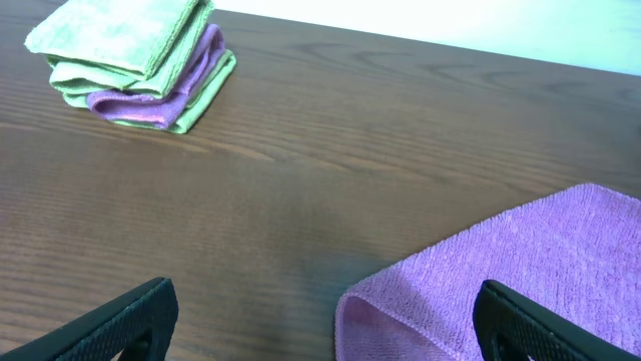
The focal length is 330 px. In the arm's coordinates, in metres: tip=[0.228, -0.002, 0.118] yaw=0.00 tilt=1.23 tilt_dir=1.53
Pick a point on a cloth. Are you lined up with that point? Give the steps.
Cloth: pixel (557, 247)
Spot straight below the gripper: below the picture
Gap right in the picture ~ 0.224 m
Gap up in the picture ~ 0.114 m
Picture right, in the arm's axes = (cos(yaw), sin(yaw)) = (cos(0.00), sin(0.00)) = (1.000, 0.000)
Picture up, in the arm's axes = (-sin(yaw), cos(yaw)) = (0.000, 1.000)
Move = gap right * picture right + gap up * picture up = 0.224 * (1.000, 0.000) + 0.114 * (0.000, 1.000) = (0.224, 0.114) m
Goal = tip + move = (0.228, -0.002) + (0.224, 0.114) = (0.452, 0.112) m
Distance to move = sqrt(0.224**2 + 0.114**2) = 0.251 m
Lined up (within 0.02 m)? 0.251 >= 0.02, so no
